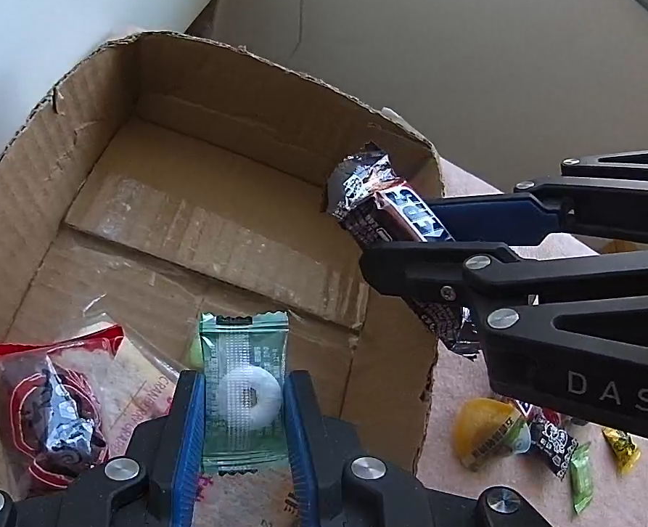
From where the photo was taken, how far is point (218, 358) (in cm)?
11.9

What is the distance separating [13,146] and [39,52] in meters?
0.10

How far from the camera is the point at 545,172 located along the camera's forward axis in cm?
78.3

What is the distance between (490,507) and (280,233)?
0.17 meters

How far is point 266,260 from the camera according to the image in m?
0.21

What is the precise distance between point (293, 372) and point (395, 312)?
3.42 inches

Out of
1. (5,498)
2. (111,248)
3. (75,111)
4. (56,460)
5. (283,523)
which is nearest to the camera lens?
(5,498)

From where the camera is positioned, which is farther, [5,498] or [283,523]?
[283,523]

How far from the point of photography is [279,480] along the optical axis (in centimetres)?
13.5

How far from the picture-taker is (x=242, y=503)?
0.415ft

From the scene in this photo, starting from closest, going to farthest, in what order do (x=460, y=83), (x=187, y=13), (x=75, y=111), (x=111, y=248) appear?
(x=75, y=111) → (x=111, y=248) → (x=187, y=13) → (x=460, y=83)

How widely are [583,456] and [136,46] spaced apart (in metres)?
0.36

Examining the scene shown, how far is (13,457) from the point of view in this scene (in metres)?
0.09

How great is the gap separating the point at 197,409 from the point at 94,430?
29 millimetres

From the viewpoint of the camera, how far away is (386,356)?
18.6cm

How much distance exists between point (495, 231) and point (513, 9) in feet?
1.88

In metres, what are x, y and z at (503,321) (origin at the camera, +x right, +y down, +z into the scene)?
(0.039, 0.012, 0.089)

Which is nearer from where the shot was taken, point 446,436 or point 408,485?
point 408,485

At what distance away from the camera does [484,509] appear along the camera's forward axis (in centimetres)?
6.8

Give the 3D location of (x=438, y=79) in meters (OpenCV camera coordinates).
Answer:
(0.198, -0.298, 0.673)

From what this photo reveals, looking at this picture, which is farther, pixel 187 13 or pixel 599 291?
pixel 187 13

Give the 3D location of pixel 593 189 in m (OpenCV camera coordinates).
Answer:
(0.092, -0.024, 0.128)

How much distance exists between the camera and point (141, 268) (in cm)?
18.8
